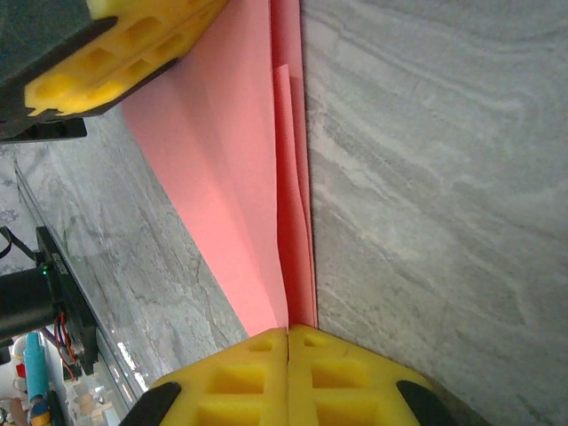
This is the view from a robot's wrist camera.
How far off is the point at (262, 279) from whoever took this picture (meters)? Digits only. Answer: 0.101
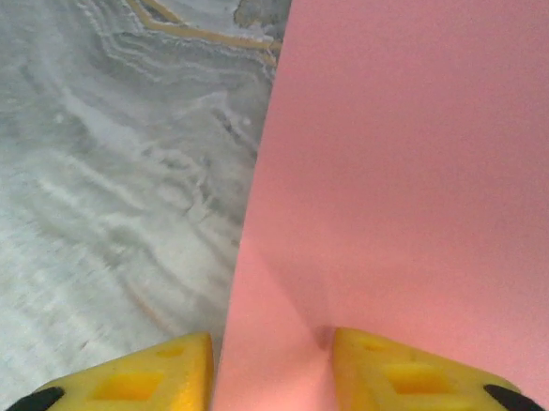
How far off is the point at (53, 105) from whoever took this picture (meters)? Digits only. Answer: 0.101
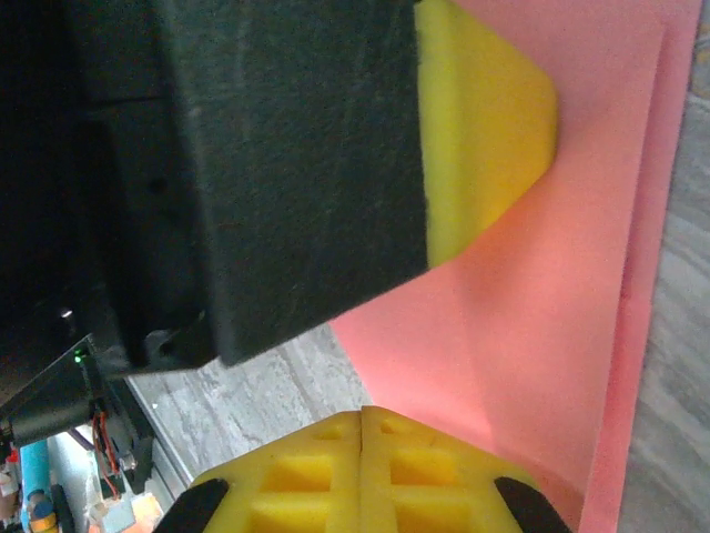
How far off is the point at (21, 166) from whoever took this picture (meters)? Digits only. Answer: 0.053
